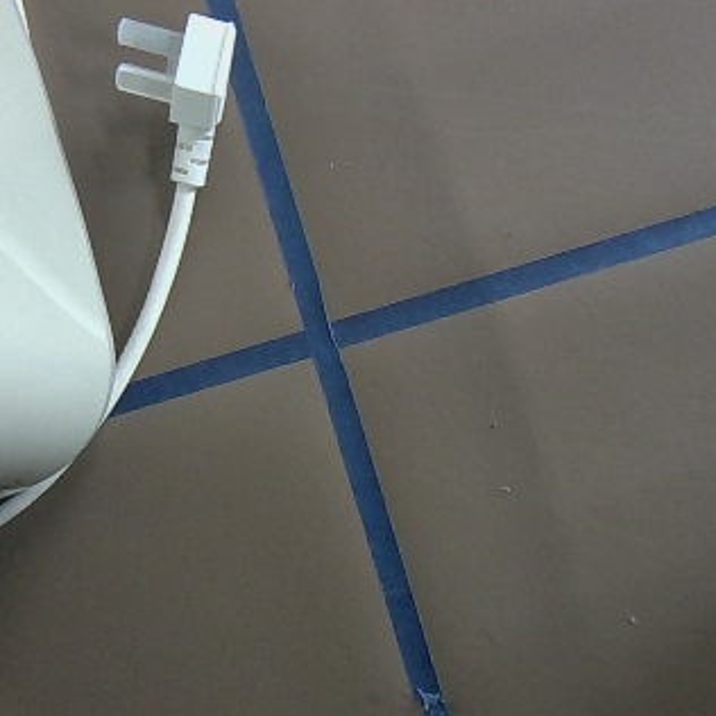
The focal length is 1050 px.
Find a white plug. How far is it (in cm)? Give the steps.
Position in the image: (191, 82)
Opposite edges: (120, 89), (223, 105)
Size in pixels = sqrt((223 - 120)^2 + (105 - 89)^2) = 104 px
Actual size ≈ 3.5 cm
Distance from the camera = focal length * actual size / size in pixels = 1050 * 3.5 / 104 = 35.3 cm
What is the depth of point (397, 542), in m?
0.372
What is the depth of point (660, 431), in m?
0.370
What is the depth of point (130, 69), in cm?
34.6
